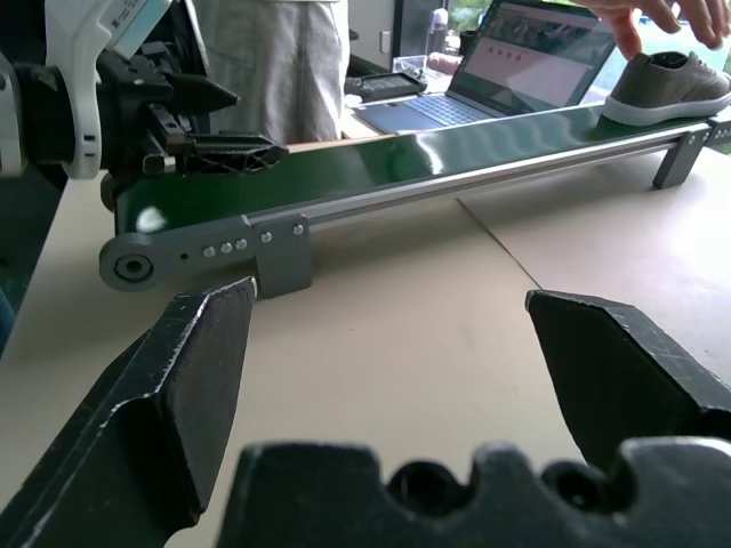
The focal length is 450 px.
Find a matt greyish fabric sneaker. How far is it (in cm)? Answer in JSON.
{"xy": [667, 86], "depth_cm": 38.4}
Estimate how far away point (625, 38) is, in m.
0.450
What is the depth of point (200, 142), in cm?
25.2
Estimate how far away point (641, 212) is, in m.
0.402
